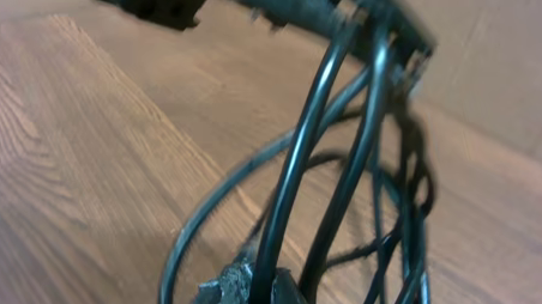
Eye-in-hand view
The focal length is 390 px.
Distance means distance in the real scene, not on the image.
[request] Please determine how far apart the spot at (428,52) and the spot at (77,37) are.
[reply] The distance of the spot at (428,52) from the spot at (77,37) is about 79.4 cm.
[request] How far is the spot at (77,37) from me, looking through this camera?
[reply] The distance from the camera to the spot at (77,37) is 75.3 cm.
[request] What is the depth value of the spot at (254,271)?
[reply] From where the picture was taken, the spot at (254,271) is about 8.5 cm away.
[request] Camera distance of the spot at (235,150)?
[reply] The spot at (235,150) sits 51.7 cm from the camera.
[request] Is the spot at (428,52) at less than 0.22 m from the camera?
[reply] Yep.
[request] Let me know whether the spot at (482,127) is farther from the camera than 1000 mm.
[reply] Nope.
